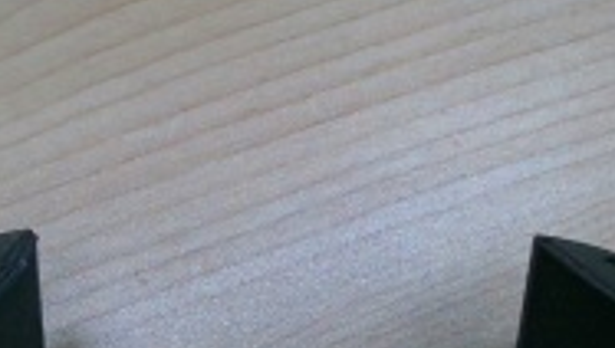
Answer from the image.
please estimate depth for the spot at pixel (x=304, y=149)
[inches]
The camera is separated from the spot at pixel (x=304, y=149) by 5.1in.
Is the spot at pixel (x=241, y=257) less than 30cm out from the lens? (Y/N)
Y
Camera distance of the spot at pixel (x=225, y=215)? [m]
Measured from the camera, the spot at pixel (x=225, y=215) is 0.121m away.
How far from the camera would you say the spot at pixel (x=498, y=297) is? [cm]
Measured from the camera, the spot at pixel (x=498, y=297) is 12.0cm away.
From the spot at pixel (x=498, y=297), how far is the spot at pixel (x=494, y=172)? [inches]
The spot at pixel (x=494, y=172) lies at a distance from the spot at pixel (x=498, y=297) of about 1.0in.
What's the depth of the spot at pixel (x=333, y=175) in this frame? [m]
The camera is separated from the spot at pixel (x=333, y=175) by 0.128m.
